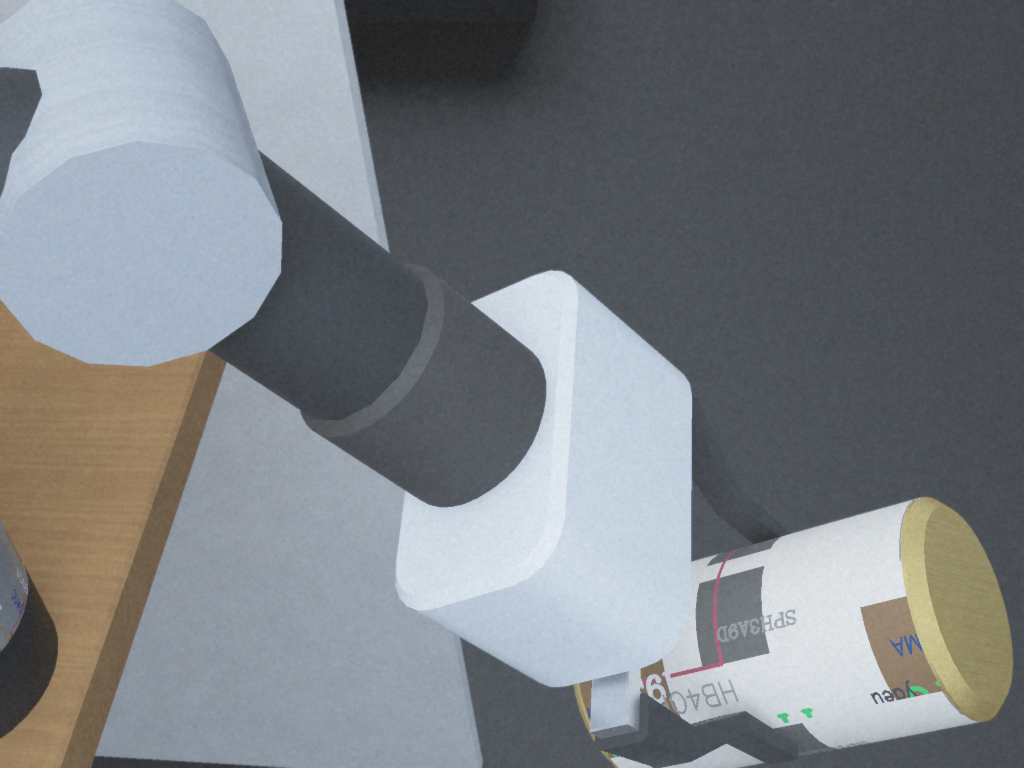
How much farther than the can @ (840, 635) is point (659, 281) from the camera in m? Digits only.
1.68
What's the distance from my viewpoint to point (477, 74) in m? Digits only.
2.48
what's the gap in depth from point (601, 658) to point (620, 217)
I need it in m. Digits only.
1.83
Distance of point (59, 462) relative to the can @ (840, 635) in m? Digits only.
0.40
